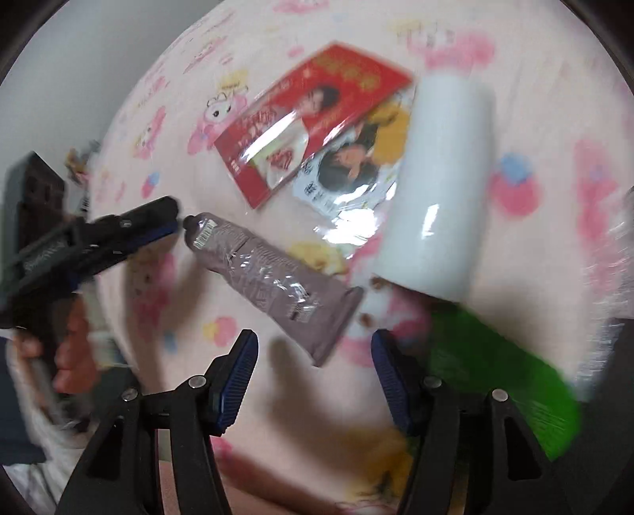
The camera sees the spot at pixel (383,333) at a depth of 9cm.
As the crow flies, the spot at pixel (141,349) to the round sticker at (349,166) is 21cm.
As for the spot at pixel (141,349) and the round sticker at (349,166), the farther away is the spot at pixel (141,349).
